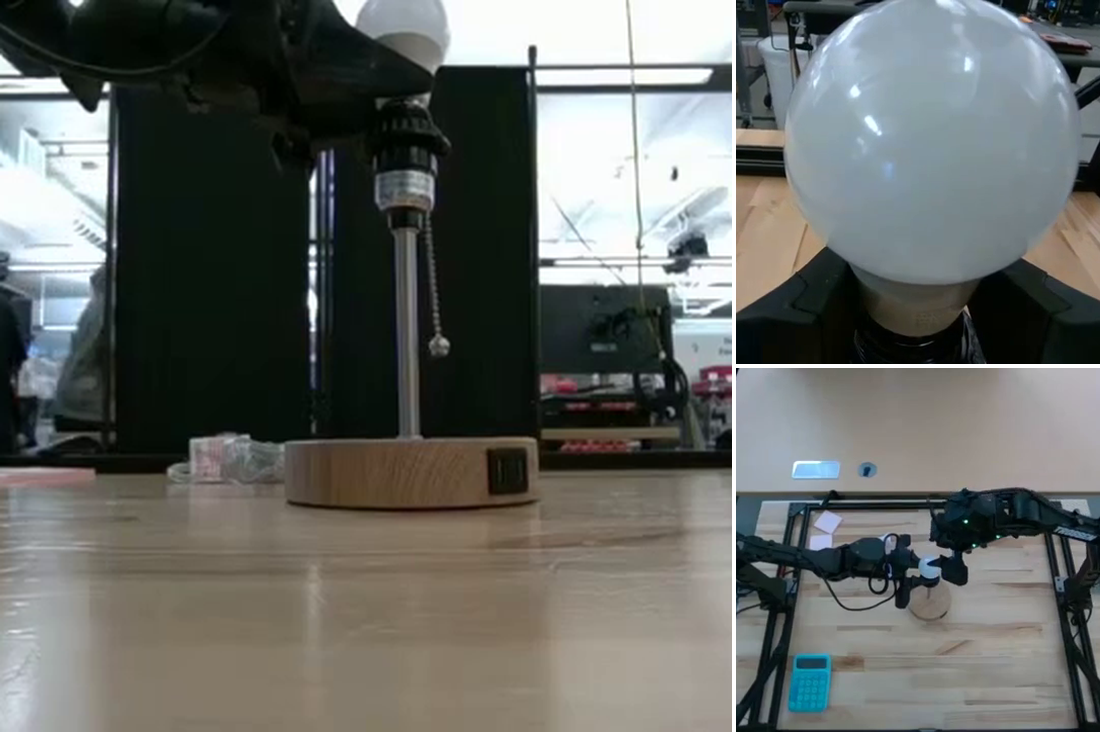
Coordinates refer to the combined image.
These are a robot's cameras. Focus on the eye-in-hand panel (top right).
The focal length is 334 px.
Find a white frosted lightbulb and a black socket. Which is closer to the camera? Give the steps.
White frosted lightbulb: pixel (931, 145), depth ≈ 5.2 cm
Black socket: pixel (911, 351), depth ≈ 8.8 cm
Depths: 5.2 < 8.8
Answer: white frosted lightbulb
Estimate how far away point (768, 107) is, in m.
2.471
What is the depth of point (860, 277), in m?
0.075
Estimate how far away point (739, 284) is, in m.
0.380
